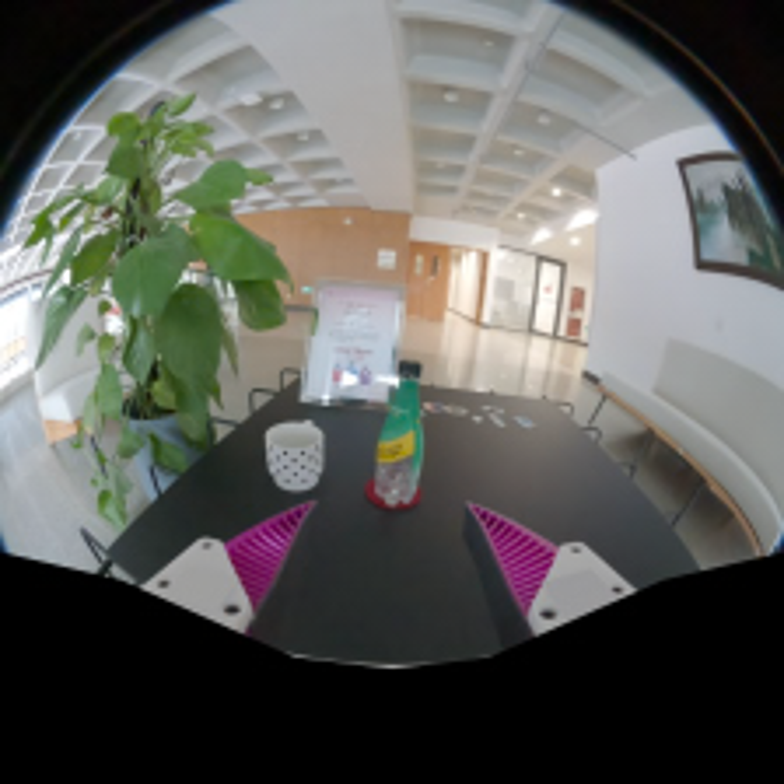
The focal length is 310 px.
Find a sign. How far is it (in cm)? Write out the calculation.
Position in the image: (351, 351)
Opposite edges: (348, 398), (360, 286)
Span in pixels = √((360 - 348)² + (398 - 286)²) = 113 px
Physical span ≈ 29.8 cm
Distance from the camera = focal length × physical span / span in pixels = 310 × 29.8 / 113 = 81.8 cm
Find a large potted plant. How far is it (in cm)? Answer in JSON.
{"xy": [176, 337], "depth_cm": 48.8}
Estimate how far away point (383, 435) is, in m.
0.403
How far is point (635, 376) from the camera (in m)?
2.244
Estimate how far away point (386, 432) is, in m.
0.398
